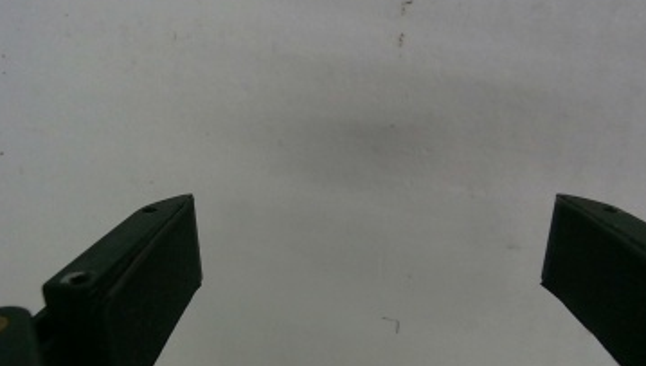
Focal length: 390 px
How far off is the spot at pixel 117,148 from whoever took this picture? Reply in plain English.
I'd estimate 0.166 meters.
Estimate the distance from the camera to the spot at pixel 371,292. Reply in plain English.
Estimated at 0.153 meters.
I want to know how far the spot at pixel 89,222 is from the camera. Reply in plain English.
Its depth is about 0.176 meters.
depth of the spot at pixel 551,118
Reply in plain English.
The spot at pixel 551,118 sits about 0.129 meters away.
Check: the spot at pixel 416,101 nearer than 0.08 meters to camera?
no
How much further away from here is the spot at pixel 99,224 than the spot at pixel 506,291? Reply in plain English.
by 0.033 meters
